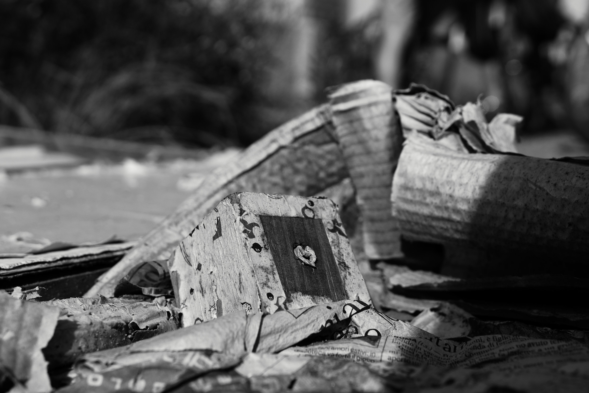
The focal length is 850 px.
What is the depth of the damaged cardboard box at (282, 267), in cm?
46.4
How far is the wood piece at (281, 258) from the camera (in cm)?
46.4
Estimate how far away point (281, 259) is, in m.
0.430
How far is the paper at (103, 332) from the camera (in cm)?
42.3
